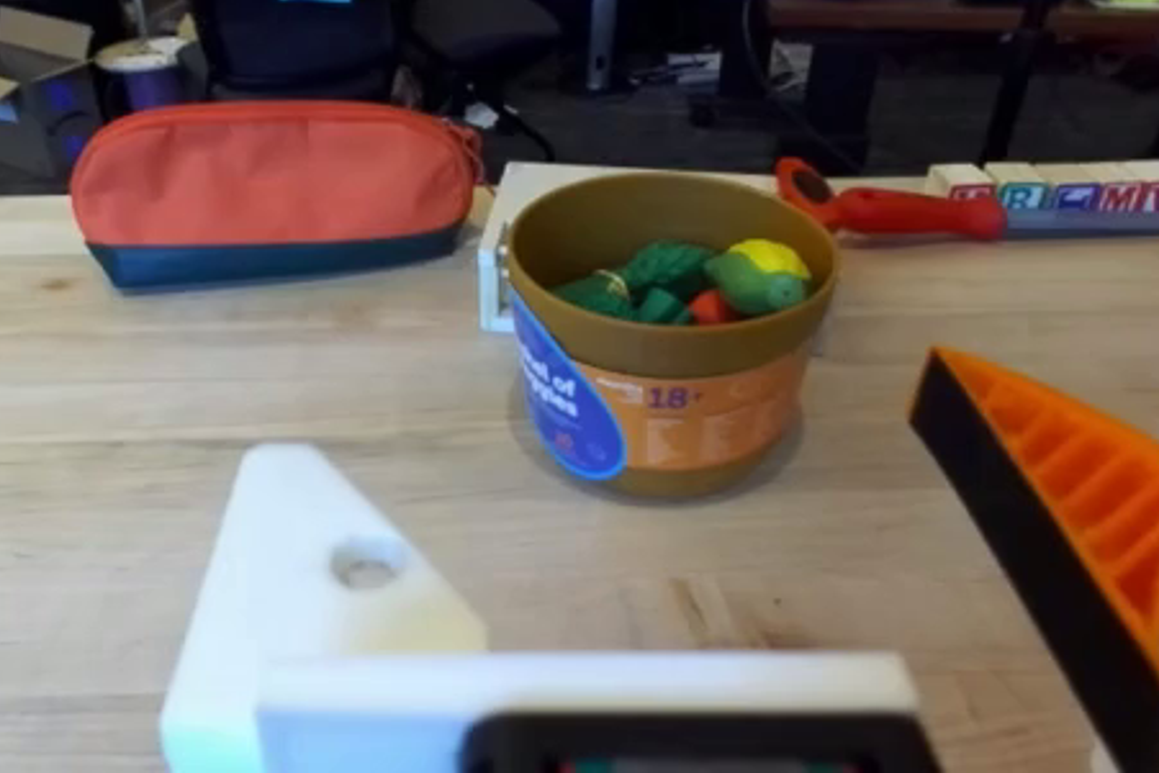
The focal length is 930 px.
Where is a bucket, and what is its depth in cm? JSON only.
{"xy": [661, 401], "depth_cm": 36.8}
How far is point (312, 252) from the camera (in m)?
0.565
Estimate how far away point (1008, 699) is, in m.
0.326
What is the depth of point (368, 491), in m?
0.417
